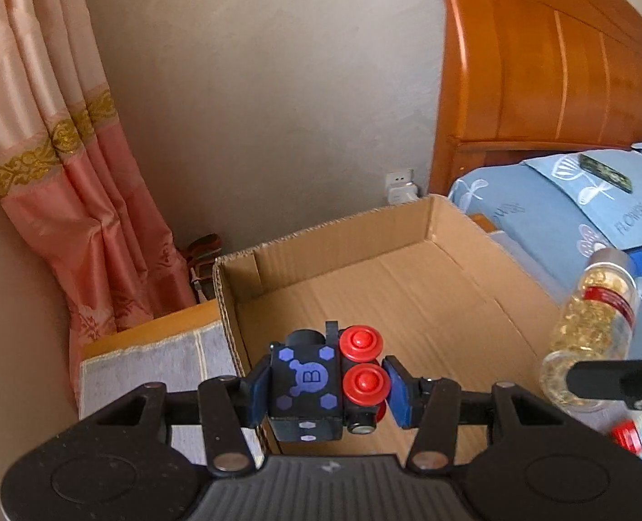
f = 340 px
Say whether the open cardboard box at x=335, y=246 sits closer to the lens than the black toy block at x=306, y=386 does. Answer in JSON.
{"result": false}
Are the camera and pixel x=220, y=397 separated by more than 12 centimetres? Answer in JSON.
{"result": false}
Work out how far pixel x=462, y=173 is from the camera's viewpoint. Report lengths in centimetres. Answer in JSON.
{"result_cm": 75.0}
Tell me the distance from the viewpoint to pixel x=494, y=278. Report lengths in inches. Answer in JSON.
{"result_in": 11.9}
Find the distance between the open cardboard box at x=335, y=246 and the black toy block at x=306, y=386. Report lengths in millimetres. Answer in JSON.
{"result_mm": 229}
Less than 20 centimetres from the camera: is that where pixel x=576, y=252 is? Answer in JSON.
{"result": false}
